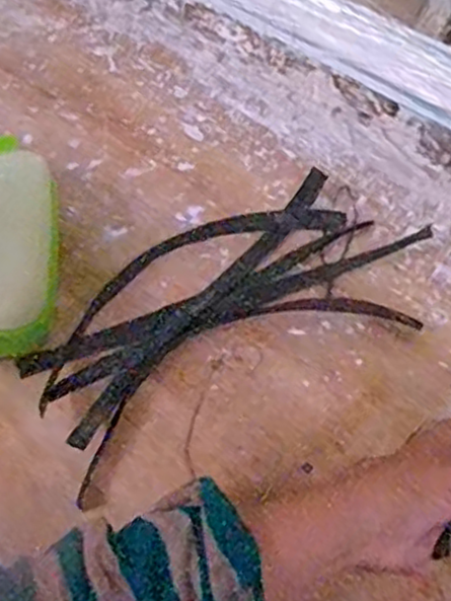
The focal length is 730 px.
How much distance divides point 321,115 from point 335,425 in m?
0.321

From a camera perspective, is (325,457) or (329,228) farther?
(329,228)

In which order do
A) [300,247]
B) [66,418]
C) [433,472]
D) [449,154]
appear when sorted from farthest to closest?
[449,154] → [300,247] → [66,418] → [433,472]

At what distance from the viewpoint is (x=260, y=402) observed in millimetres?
509

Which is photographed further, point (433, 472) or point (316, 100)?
point (316, 100)

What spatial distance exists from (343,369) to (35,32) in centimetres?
49.5

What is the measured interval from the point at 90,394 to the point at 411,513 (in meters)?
0.215

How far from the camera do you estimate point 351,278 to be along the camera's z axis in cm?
57.5

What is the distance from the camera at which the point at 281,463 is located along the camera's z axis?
1.584ft

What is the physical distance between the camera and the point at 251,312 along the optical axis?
552mm

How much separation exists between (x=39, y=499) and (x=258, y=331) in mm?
195

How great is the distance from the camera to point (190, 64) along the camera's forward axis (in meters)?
0.737

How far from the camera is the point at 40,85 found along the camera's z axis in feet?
2.299

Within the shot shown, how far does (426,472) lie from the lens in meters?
0.407

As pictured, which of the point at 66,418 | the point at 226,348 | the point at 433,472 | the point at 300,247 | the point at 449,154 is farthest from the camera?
the point at 449,154

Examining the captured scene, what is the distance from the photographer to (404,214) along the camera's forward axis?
2.040ft

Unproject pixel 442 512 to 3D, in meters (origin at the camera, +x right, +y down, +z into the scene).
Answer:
(0.114, 0.111, 0.397)

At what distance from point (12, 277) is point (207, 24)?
0.415 metres

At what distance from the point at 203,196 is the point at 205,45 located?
0.226m

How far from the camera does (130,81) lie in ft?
2.349

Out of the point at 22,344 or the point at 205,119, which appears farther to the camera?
the point at 205,119

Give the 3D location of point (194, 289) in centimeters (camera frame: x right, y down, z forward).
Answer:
(-2.4, -0.9, 56.5)

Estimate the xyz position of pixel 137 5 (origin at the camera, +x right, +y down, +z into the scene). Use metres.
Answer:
(-0.098, -0.328, 0.789)
